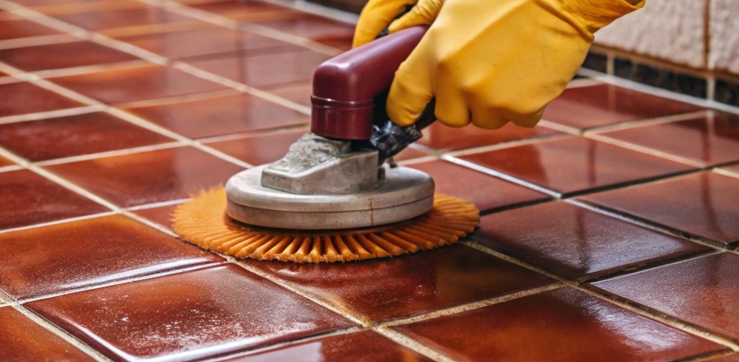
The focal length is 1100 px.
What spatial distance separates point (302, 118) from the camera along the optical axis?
2.35 meters

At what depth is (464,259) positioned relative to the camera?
4.97 ft

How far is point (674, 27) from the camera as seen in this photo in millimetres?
2574

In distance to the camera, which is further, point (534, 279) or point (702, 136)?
point (702, 136)

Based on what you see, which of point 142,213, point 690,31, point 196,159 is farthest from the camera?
point 690,31

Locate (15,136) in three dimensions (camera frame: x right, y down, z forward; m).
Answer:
(-0.71, -0.09, 2.18)

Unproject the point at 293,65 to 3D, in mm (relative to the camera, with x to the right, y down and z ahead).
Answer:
(-200, -304, 2878)

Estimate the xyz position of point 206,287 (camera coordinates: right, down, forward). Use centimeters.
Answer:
(-21, 14, 141)

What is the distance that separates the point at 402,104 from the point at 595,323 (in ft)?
1.31

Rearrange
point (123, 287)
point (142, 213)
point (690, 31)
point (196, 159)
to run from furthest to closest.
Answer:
point (690, 31), point (196, 159), point (142, 213), point (123, 287)

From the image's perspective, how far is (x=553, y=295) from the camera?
1.39 meters

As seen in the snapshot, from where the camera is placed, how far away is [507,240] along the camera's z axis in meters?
1.60

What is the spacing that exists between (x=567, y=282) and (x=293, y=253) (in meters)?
0.37

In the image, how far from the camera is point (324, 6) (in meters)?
3.71

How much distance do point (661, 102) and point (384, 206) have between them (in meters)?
1.19

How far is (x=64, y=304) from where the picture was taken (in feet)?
4.44

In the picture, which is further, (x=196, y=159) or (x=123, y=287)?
(x=196, y=159)

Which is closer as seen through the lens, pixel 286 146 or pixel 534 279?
pixel 534 279

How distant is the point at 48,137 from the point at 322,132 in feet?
2.86

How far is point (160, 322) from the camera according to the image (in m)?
1.29

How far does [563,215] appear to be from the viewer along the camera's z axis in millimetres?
1712

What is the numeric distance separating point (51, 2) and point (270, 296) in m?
2.68

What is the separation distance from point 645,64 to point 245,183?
141 centimetres
